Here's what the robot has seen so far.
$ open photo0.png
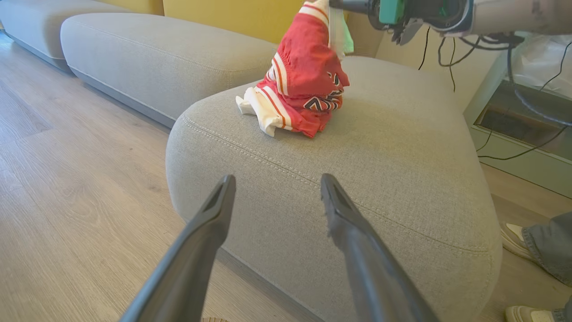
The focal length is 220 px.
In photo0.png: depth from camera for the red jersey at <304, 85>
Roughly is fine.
302 millimetres.
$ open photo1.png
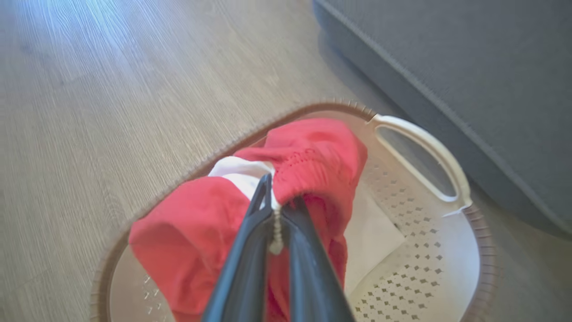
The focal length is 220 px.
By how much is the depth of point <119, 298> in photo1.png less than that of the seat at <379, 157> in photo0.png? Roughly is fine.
165 millimetres.
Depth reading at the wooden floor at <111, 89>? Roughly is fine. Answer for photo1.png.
387 millimetres.
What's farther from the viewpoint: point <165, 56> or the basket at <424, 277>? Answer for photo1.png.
Point <165, 56>.
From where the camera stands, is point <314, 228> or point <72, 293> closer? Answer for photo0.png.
Point <314, 228>.
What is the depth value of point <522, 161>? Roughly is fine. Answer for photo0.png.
1012 millimetres.
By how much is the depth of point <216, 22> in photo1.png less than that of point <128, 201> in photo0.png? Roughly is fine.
126 millimetres.
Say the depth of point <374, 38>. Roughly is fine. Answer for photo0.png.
1161 millimetres.
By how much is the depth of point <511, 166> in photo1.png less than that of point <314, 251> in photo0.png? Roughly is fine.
78 millimetres.
